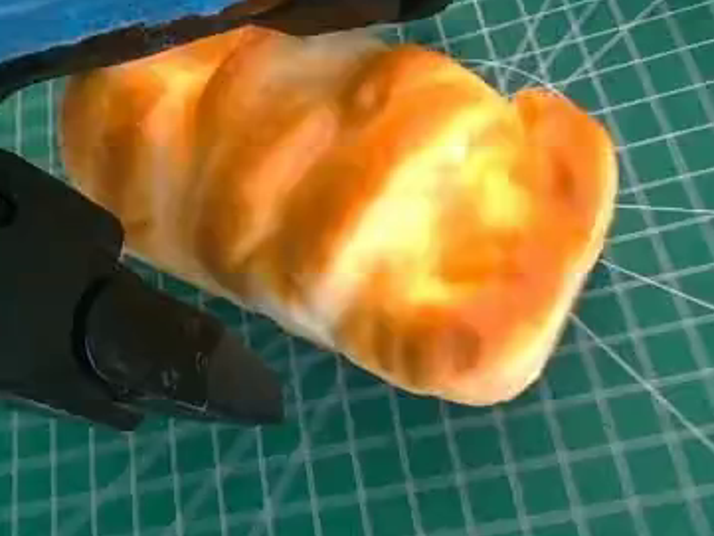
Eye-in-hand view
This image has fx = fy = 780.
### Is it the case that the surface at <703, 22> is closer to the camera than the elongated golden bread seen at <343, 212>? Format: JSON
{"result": false}

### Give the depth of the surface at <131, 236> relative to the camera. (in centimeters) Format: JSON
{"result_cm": 13.8}

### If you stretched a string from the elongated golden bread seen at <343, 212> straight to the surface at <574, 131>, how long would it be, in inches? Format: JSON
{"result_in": 1.5}

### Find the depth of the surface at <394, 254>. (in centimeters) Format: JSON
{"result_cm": 11.6}

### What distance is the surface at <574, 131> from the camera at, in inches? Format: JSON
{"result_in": 4.7}

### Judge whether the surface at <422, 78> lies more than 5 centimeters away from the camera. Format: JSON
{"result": true}

